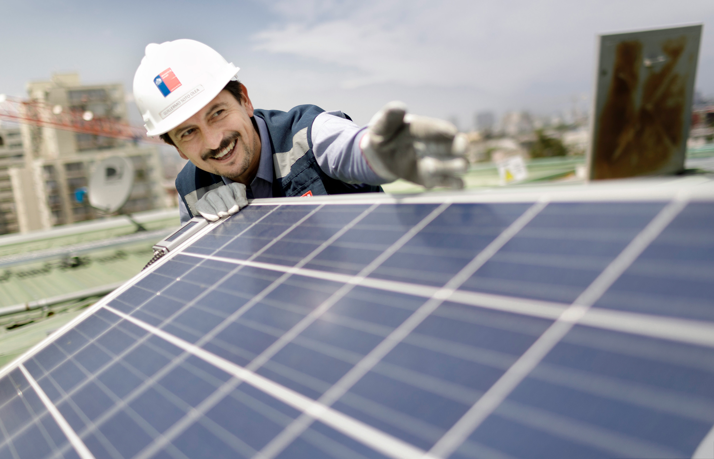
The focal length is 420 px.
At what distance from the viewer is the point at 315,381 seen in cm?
133

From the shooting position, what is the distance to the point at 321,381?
132 cm

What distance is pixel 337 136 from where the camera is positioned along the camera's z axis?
3.20m

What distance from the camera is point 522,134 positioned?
73625mm

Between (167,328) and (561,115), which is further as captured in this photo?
(561,115)

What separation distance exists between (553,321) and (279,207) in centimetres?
201

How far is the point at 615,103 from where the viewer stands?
335 centimetres

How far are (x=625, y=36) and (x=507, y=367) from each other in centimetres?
334

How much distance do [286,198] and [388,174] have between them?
0.94 metres

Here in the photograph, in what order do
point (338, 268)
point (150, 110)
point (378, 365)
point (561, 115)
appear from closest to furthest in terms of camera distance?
point (378, 365) < point (338, 268) < point (150, 110) < point (561, 115)

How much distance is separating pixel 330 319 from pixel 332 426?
449mm

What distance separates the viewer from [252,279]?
2076 millimetres

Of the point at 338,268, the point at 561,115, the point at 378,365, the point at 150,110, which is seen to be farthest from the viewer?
the point at 561,115

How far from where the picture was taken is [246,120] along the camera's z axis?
143 inches

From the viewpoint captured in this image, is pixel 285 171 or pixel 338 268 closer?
pixel 338 268

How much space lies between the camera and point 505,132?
7925 centimetres

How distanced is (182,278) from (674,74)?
13.1ft

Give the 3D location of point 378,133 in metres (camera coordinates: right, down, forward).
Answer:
(0.10, -0.45, 1.96)

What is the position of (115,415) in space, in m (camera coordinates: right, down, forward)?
(-0.95, 0.73, 1.64)

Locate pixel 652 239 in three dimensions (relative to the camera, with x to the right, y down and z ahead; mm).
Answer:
(808, 27, 1137)

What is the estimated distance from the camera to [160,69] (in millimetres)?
3453

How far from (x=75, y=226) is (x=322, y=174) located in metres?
11.6
